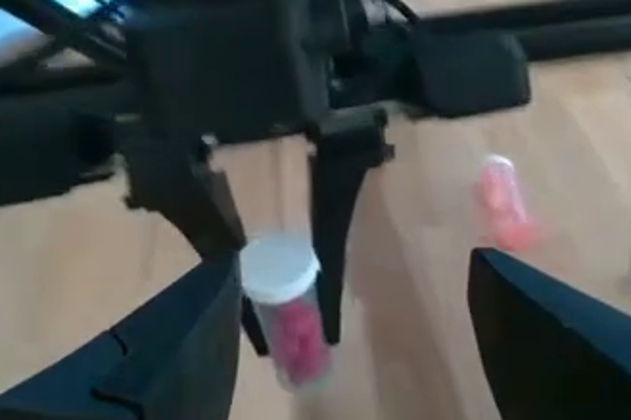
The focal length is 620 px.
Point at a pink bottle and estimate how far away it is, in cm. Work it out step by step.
Location: (290, 307)
Opposite edges: (253, 312), (318, 306)
Size in pixels = sqrt((318 - 253)**2 + (312 - 306)**2) = 65 px
Actual size ~ 2.1 cm
Depth = focal length * actual size / size in pixels = 620 * 2.1 / 65 = 20.0 cm
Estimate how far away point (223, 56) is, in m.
0.145
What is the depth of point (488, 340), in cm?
9.7
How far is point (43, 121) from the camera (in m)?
0.195
